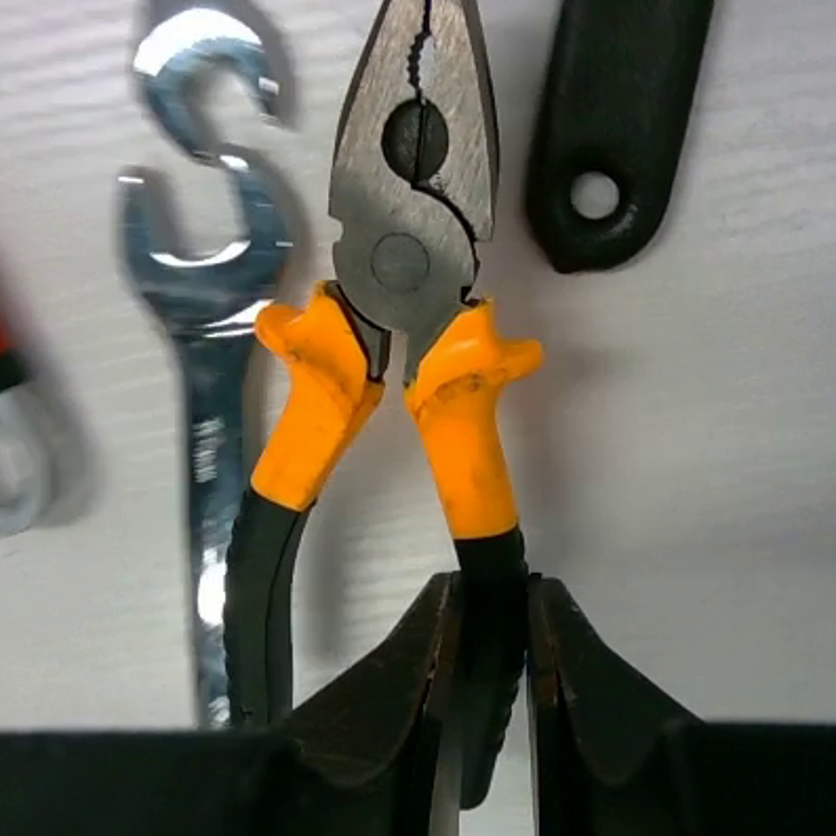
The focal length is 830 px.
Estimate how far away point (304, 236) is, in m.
0.148
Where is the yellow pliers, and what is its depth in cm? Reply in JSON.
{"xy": [415, 140], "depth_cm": 11.5}
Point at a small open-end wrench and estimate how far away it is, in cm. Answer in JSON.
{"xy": [205, 297], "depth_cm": 15.2}
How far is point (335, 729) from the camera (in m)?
0.078
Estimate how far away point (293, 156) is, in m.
0.144
